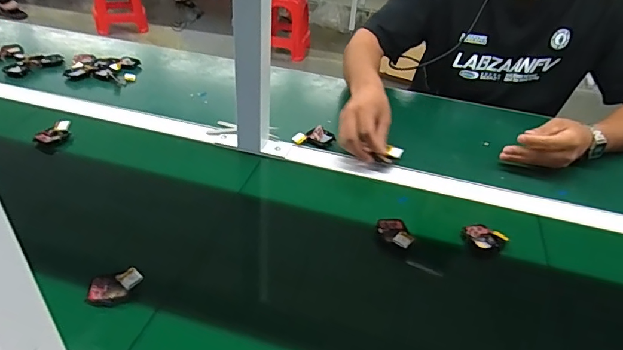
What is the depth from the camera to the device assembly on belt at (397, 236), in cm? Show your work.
Edges: (379, 219), (407, 248)
Actual size parallel to the image plane ~ 5.1 cm
Apparent size = sqrt((407 - 379)**2 + (248 - 219)**2) = 40 px
Focal length ~ 440 px
Depth = focal length * actual size / apparent size = 440 * 5.1 / 40 = 56.1 cm
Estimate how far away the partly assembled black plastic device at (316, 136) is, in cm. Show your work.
Edges: (294, 135), (335, 140)
Actual size parallel to the image plane ~ 6.9 cm
Apparent size = sqrt((335 - 294)**2 + (140 - 135)**2) = 41 px
Depth = focal length * actual size / apparent size = 440 * 6.9 / 41 = 74.0 cm
